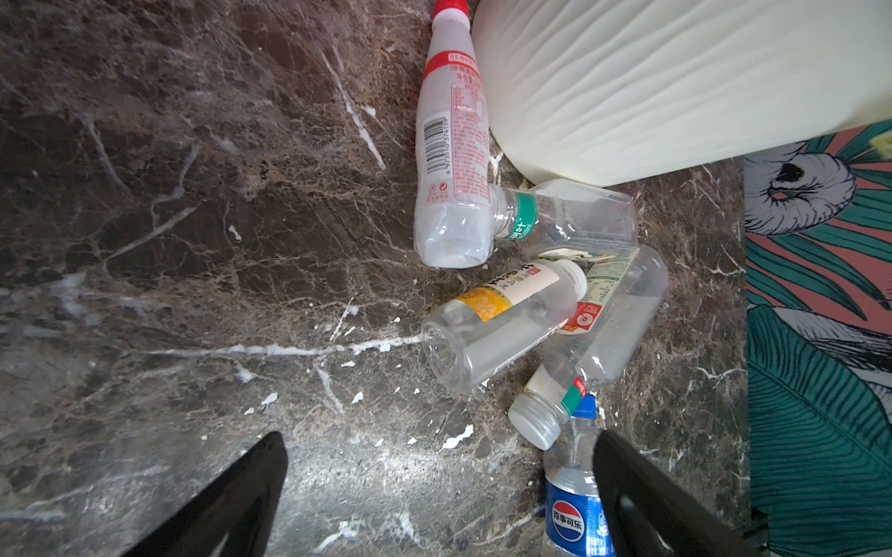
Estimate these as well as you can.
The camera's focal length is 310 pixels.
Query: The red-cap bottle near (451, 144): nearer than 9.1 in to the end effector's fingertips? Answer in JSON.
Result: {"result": true}
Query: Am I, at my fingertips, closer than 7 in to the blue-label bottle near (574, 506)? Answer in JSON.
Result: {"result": false}
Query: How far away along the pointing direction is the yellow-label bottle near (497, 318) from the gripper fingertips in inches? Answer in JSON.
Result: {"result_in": 4.5}
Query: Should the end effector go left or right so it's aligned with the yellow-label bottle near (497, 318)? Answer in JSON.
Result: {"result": "right"}
